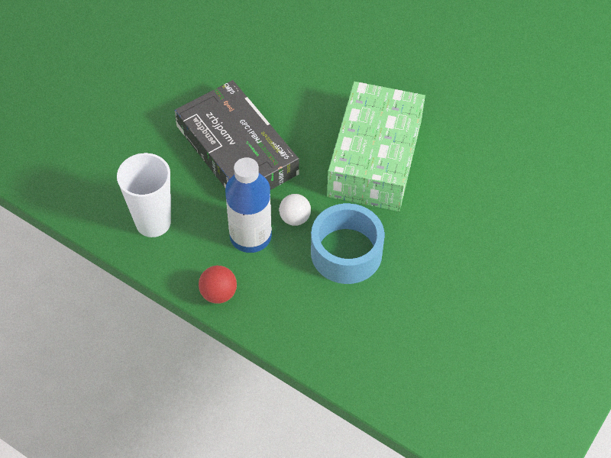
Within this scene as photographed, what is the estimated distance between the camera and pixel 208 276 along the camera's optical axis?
4.559ft

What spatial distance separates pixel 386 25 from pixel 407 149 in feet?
0.958

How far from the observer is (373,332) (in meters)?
1.401

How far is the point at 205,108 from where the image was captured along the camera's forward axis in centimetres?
154.4

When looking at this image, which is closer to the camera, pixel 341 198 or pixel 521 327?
pixel 521 327

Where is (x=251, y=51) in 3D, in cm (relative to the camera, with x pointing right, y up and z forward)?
(-8.1, 26.9, 165.4)

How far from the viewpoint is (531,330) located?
1.405 metres

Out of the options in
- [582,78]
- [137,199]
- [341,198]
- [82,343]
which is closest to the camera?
[137,199]

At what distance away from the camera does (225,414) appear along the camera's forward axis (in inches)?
88.80

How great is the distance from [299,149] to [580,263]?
0.420 metres

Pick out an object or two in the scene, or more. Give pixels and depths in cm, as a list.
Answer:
- box [375, 146]: 148.1 cm

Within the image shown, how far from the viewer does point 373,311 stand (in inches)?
55.82

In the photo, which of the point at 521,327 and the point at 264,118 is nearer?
the point at 521,327

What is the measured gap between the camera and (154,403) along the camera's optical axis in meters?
2.268

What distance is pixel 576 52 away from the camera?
1658 millimetres

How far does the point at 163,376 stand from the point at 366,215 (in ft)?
3.269

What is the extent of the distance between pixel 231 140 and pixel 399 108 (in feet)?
0.782

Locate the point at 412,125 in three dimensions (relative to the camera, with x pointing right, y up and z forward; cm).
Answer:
(14.6, 14.2, 150.1)
